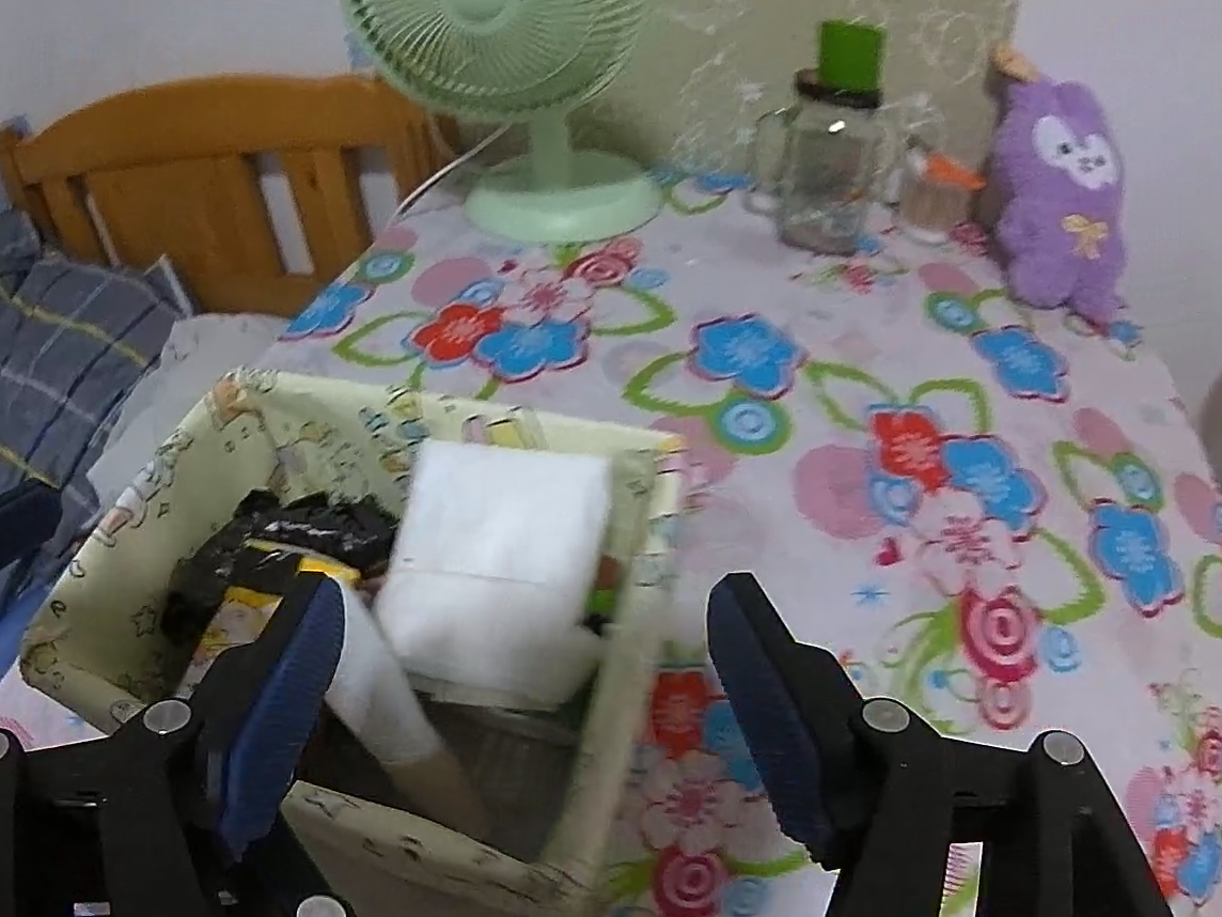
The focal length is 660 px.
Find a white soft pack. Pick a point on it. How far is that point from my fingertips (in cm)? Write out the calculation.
Where the fingertips would meet: pixel (528, 596), depth ~ 12.9 cm
White soft pack: pixel (498, 539), depth ~ 20.3 cm
Ahead = object depth - fingertip depth = 20.3 - 12.9 = 7.4 cm
Right of the fingertips ~ -0.9 cm
Down from the fingertips ~ 0.2 cm
Straight-line distance = sqrt(ahead**2 + right**2 + down**2) = sqrt(7.4**2 + (-0.9)**2 + 0.2**2) = 7.5 cm
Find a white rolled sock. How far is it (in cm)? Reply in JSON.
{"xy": [386, 699], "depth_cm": 18.0}
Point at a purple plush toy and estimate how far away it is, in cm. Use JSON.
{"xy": [1064, 207], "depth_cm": 38.2}
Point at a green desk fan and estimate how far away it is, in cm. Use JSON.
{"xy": [498, 15], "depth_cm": 36.4}
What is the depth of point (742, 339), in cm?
41.4
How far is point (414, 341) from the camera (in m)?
0.44
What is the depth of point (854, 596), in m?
0.27
